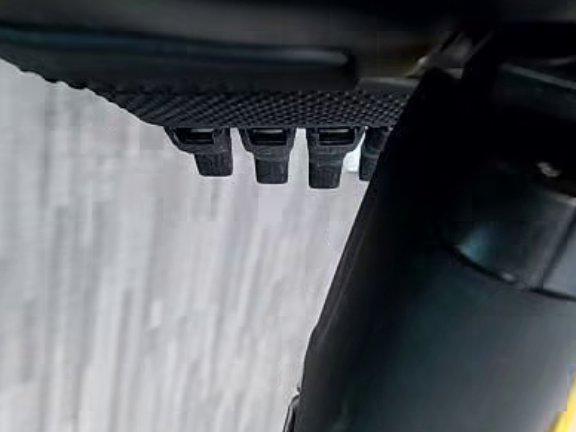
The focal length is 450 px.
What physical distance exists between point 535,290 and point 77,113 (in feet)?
2.99

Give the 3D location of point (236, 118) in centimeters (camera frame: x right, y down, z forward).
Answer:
(-1.1, -2.1, 9.5)

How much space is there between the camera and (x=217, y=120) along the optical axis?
9.7 centimetres

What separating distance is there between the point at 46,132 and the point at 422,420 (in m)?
0.87

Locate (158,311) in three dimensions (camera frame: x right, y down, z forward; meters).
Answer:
(-0.342, 0.251, 1.193)

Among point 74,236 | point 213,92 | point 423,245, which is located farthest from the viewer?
point 74,236

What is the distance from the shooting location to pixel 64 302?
0.92 metres

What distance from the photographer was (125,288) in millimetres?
1066

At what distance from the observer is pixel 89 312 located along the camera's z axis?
3.245 ft

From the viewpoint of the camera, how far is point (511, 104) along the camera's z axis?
49mm

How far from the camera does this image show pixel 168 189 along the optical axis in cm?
110.3

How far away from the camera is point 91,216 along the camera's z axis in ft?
3.04

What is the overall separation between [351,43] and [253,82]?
0.02m

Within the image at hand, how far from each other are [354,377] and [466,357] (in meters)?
0.01

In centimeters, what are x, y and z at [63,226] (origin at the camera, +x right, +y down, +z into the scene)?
(-43.3, 2.1, 87.7)

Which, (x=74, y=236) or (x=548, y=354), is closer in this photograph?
(x=548, y=354)

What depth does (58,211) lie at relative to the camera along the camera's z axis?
2.818ft

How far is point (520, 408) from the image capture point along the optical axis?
54 mm

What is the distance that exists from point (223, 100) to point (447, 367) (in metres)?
0.06

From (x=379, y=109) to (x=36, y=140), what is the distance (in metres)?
0.84

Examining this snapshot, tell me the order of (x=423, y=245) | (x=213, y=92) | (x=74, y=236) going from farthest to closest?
(x=74, y=236) → (x=213, y=92) → (x=423, y=245)

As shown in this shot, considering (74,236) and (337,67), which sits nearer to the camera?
(337,67)

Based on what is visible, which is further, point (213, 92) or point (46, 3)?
point (213, 92)
